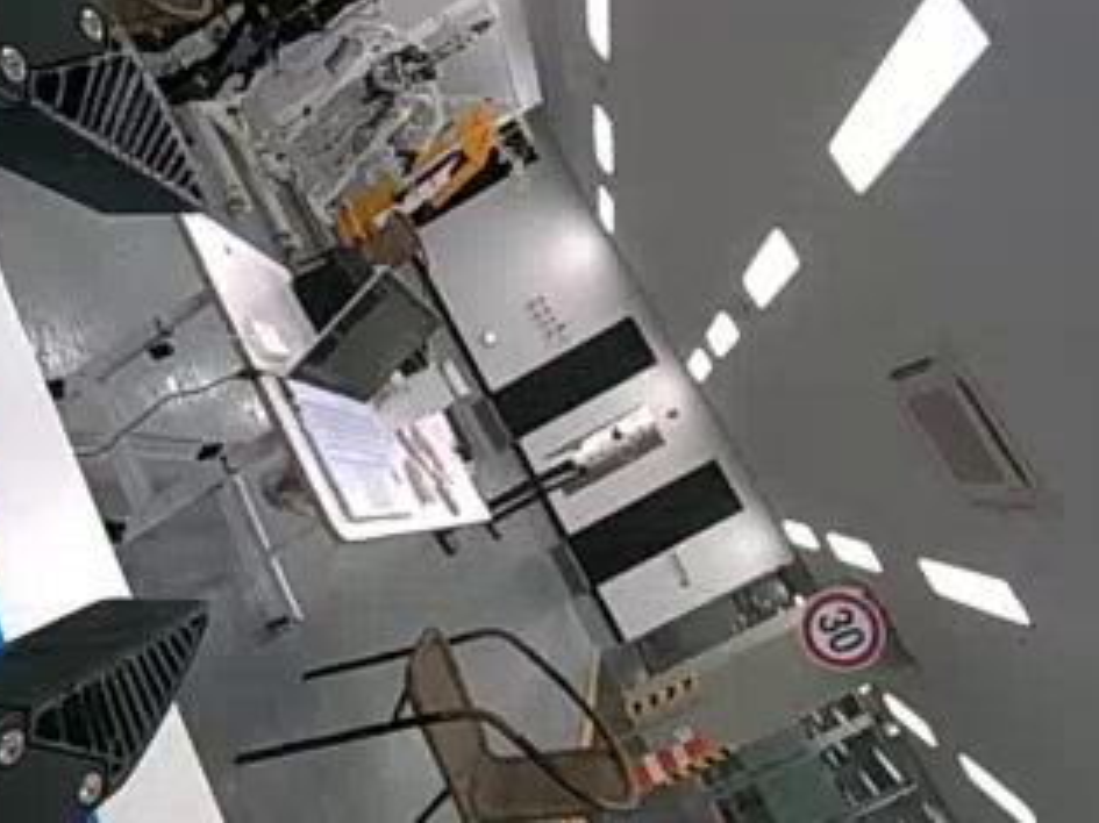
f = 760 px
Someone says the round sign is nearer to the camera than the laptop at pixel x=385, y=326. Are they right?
No
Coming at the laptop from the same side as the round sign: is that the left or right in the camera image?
Right
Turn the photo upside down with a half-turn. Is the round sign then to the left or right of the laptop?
Left
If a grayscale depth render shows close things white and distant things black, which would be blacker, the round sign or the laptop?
The round sign
